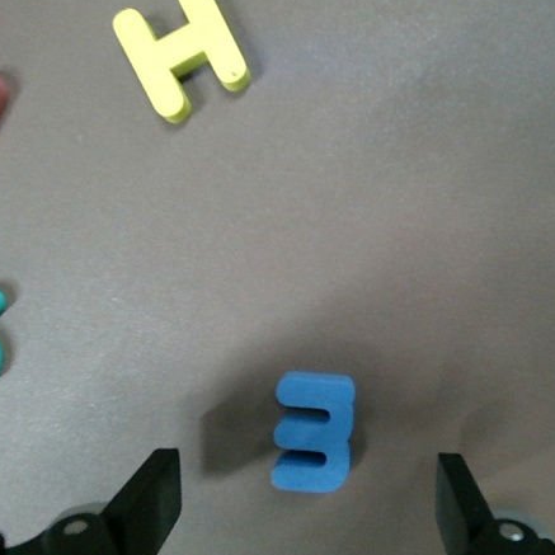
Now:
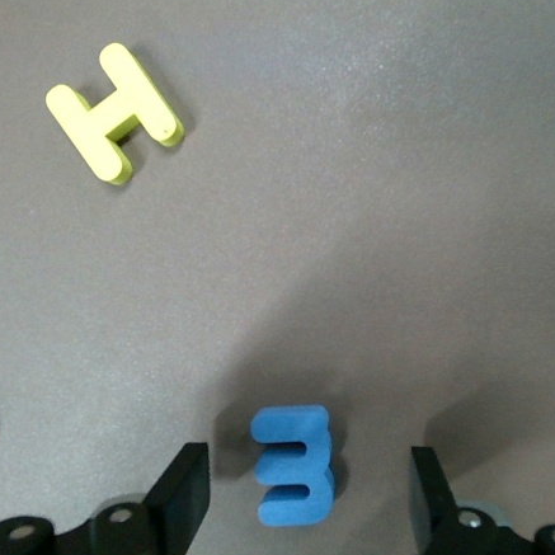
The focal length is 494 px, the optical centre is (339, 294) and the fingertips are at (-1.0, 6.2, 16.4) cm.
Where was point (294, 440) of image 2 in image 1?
[318, 407]
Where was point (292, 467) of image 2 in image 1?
[312, 434]
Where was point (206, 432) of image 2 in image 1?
[227, 388]
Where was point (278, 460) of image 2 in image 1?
[299, 425]
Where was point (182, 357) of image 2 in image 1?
[214, 309]
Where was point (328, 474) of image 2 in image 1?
[346, 446]
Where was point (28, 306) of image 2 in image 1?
[62, 235]
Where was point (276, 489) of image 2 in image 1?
[292, 453]
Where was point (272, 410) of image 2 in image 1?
[299, 375]
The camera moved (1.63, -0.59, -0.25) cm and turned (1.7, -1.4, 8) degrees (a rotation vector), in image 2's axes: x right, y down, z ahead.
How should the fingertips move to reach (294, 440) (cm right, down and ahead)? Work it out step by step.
Match in image 1: (318, 407)
Lens distortion: small
With the camera's turn undone = (318, 407) rotated by (-1.7, 1.4, -8) degrees = (347, 423)
Shift in x = 347 - 294 = 53 px
Pixels from centre = 347 - 339 = 8 px
Depth = (focal length * move right - pixels from centre * move ahead) / shift = (494 * 1.63 - 8 * (-0.25)) / 53 = (805.22 - (-2)) / 53 = 807.22 / 53 = 15.2 cm
Right of the camera = (x - centre x) * depth / focal length = (294 - 339) * 15.2 / 494 = -1.4 cm
Down from the camera = (y - centre y) * depth / focal length = (440 - 294) * 15.2 / 494 = 4.5 cm
From the fingertips = (right, down, depth) - fingertips = (-1.4, 4.5, 15.2) - (-1.0, 6.2, 16.4) = (-0.4, -1.7, -1.2) cm
Between the fingers? no
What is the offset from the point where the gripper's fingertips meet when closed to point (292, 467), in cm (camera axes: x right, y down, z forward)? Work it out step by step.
Match in image 1: (312, 434)
Lens distortion: small
With the camera's turn undone = (312, 434) rotated by (-1.7, 1.4, -8) degrees = (345, 451)
Shift in x = 345 - 292 = 53 px
Pixels from centre = 345 - 339 = 6 px
Depth = (focal length * move right - pixels from centre * move ahead) / shift = (494 * 1.63 - 6 * (-0.25)) / 53 = (805.22 - (-1.5)) / 53 = 806.72 / 53 = 15.2 cm
Right of the camera = (x - centre x) * depth / focal length = (292 - 339) * 15.2 / 494 = -1.4 cm
Down from the camera = (y - centre y) * depth / focal length = (467 - 294) * 15.2 / 494 = 5.3 cm
From the fingertips = (right, down, depth) - fingertips = (-1.4, 5.3, 15.2) - (-1.0, 6.2, 16.4) = (-0.4, -0.9, -1.2) cm
Between the fingers? maybe
